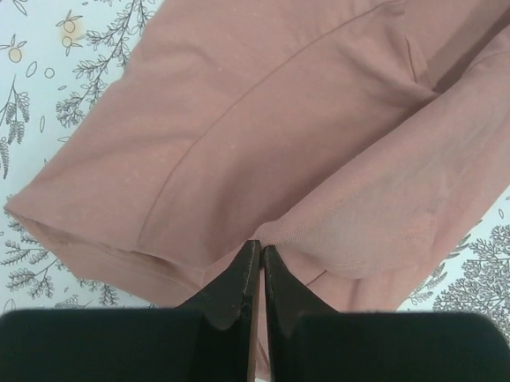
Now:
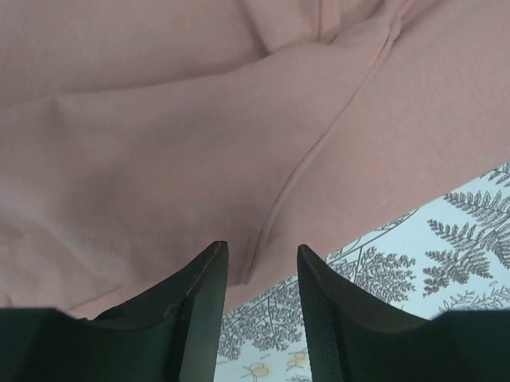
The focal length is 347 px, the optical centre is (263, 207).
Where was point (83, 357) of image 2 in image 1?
on the gripper
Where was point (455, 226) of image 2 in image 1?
out of view
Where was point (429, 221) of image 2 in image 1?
out of view
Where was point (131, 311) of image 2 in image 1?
on the gripper
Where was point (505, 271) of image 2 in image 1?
out of view
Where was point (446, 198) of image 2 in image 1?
out of view
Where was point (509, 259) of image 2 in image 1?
out of view
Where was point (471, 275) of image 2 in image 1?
out of view
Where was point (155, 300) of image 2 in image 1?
on the gripper
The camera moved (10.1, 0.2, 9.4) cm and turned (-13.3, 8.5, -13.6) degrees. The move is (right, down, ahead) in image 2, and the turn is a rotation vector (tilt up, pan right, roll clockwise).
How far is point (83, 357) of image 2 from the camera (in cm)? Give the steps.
Match in image 1: it moves with the camera, so can't triangulate
Depth by eye ≈ 4.0 cm
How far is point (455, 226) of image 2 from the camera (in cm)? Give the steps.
Match in image 1: out of view, so can't triangulate
Depth by eye ≈ 18.3 cm
